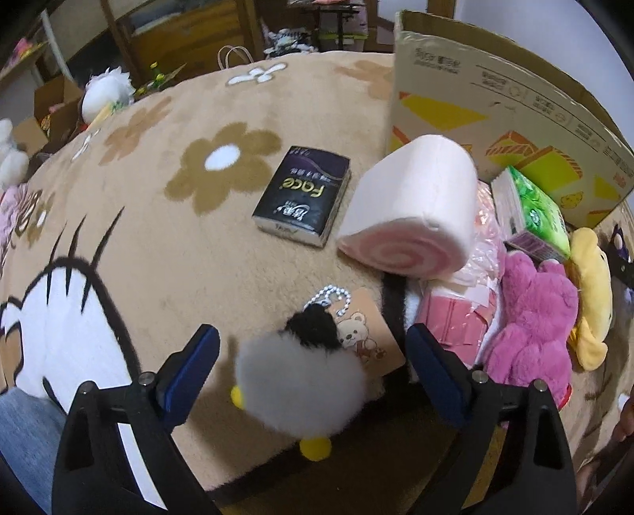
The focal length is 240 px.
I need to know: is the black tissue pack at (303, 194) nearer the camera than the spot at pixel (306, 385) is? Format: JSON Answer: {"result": false}
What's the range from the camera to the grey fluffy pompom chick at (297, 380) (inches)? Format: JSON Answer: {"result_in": 3.6}
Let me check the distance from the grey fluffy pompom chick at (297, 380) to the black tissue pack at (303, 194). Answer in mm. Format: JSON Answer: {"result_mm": 104}
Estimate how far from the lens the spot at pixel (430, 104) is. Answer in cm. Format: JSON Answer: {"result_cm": 11.5}
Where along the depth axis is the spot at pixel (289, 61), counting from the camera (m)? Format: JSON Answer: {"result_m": 0.297}
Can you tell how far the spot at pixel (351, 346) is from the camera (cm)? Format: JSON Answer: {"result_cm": 12.5}
